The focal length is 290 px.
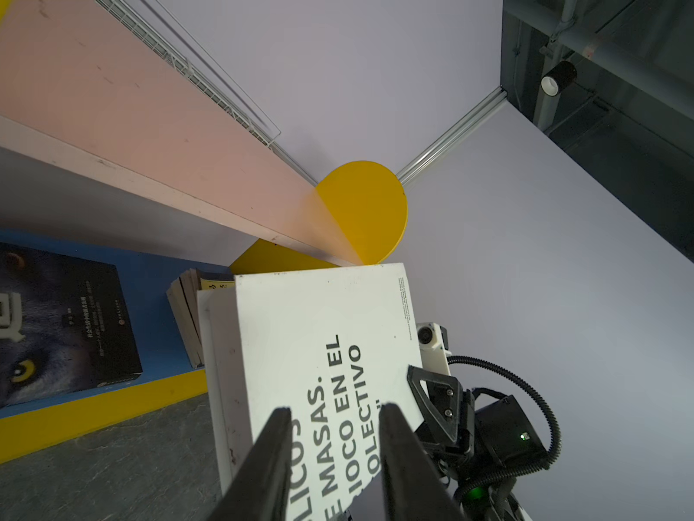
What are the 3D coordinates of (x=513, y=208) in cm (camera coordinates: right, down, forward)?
(44.3, -13.2, 80.7)

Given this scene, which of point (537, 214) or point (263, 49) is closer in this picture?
point (263, 49)

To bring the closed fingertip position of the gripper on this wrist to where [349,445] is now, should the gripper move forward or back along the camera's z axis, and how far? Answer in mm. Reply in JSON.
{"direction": "forward", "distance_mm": 122}

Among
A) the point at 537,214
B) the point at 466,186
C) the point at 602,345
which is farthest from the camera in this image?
the point at 466,186

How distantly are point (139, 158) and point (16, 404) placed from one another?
9.95 inches

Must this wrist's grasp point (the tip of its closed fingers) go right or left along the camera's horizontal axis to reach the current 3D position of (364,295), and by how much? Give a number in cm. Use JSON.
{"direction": "right", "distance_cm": 2.1}

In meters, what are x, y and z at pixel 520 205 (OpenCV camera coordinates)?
(0.458, -0.138, 0.803)

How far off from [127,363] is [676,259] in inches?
40.37

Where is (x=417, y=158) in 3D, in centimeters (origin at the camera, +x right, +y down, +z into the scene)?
(21.3, -29.1, 89.8)

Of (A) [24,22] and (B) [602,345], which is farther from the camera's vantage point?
(B) [602,345]

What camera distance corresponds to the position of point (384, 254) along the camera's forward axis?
0.521 meters

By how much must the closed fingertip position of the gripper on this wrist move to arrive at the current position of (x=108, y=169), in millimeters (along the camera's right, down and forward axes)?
(-106, -90, 36)

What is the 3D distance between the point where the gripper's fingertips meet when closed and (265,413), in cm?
9.1

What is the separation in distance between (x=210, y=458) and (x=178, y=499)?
8.1cm

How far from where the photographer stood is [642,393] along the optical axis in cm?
64.2

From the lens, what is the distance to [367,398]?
9.51 inches

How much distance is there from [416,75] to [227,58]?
0.412 meters

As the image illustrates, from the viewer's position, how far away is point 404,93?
0.679 m

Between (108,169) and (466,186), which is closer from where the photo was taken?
(108,169)

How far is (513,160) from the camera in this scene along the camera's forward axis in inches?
32.74

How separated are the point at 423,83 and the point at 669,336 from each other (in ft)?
2.374

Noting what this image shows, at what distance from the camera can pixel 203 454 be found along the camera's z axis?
0.509 metres

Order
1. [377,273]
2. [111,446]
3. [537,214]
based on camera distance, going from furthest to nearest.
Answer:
[537,214]
[111,446]
[377,273]

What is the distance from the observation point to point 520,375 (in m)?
0.724

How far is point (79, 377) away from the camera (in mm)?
274

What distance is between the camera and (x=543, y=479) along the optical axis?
0.669 meters

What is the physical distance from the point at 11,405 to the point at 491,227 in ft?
2.997
